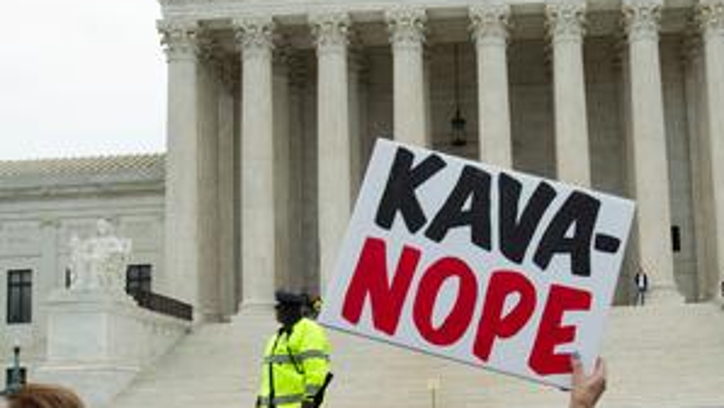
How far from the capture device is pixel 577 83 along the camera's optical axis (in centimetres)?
4432

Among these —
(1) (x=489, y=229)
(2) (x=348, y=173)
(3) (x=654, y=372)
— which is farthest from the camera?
(2) (x=348, y=173)

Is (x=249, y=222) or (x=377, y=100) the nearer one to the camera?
(x=249, y=222)

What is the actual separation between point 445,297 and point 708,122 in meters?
40.0

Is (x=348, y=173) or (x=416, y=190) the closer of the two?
(x=416, y=190)

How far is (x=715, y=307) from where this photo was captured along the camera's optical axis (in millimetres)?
40413

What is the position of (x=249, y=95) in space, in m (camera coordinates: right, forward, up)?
(-3.96, 45.69, 3.84)

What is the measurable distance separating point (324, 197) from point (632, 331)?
40.5ft

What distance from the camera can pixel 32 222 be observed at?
5783cm

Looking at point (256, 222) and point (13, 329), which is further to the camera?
point (13, 329)

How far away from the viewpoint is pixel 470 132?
171 feet

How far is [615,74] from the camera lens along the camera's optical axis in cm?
5220

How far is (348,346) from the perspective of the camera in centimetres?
3770

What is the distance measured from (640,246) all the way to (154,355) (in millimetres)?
16932

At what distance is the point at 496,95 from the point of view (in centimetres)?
4451

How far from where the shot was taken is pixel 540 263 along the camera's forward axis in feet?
21.1

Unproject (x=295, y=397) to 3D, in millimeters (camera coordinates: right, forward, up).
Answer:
(-581, 11282, -1707)

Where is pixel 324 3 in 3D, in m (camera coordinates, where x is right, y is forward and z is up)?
(-1.32, 46.27, 7.27)

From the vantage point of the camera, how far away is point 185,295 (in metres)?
44.7

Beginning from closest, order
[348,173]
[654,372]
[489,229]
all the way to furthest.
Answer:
[489,229], [654,372], [348,173]

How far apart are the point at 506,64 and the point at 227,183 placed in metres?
11.7

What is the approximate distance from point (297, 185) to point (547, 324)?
149 ft

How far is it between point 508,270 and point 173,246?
131 ft
